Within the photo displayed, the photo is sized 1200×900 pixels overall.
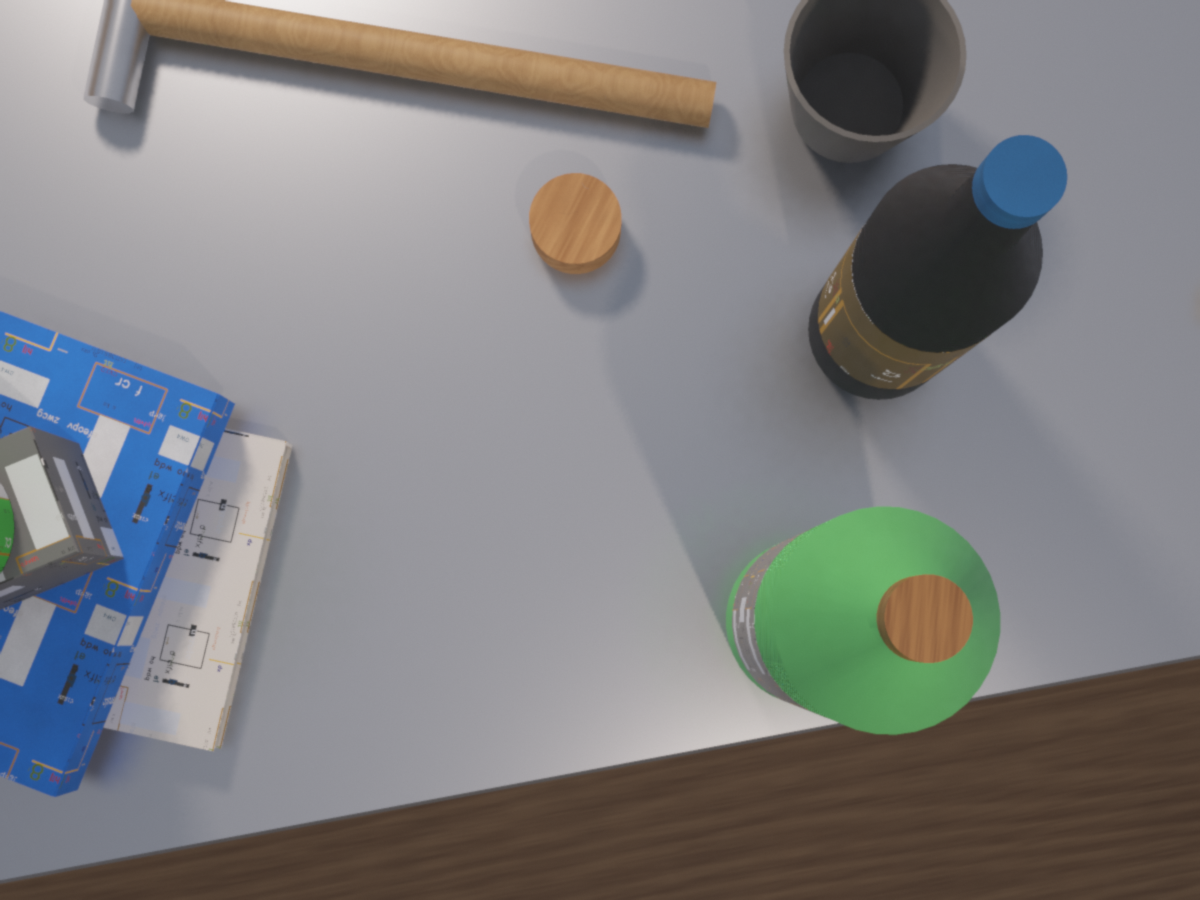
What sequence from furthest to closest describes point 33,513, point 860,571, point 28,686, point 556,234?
point 556,234
point 28,686
point 33,513
point 860,571

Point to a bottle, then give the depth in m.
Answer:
[868,620], 0.572 m

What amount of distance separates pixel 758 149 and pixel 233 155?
0.943 ft

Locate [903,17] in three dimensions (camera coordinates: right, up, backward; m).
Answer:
(0.158, 0.225, -0.839)

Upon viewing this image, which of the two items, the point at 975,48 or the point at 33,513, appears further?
the point at 975,48

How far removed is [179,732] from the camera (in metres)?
0.831

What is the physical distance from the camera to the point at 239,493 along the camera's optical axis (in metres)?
0.845

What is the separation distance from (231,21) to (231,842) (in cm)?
88.6

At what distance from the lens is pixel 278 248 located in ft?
2.877

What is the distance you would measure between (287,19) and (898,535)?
464 mm

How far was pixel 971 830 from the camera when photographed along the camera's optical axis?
150.7 cm

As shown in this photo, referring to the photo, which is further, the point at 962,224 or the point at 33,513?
the point at 33,513

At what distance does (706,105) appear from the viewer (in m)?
0.861

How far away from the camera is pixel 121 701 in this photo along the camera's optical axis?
83.3 centimetres

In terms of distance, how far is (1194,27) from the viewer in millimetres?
892

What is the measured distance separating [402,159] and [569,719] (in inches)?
12.46

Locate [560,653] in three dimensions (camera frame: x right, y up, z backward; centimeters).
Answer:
(-2.1, -10.8, -85.4)

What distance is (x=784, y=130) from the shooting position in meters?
0.885
